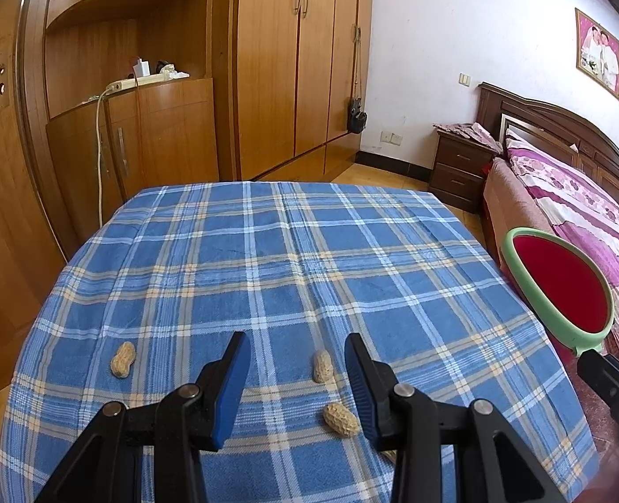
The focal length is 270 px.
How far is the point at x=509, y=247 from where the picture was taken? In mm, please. 308mm
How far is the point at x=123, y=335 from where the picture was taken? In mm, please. 192mm
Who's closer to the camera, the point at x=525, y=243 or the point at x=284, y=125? The point at x=525, y=243
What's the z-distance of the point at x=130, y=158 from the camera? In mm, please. 632mm
